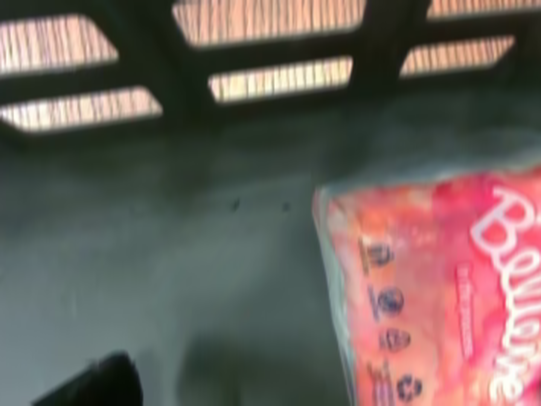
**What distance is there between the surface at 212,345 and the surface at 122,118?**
5.4 cm.

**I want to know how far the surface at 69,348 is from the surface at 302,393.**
5.3 cm.

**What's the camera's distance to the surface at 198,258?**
11.8 cm.

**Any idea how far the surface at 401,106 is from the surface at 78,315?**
8.9 cm.

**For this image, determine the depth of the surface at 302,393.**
11.6 cm.

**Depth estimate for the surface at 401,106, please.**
11.7 cm.

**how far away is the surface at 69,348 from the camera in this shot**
11.7 cm.

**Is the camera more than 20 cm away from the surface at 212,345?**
No.

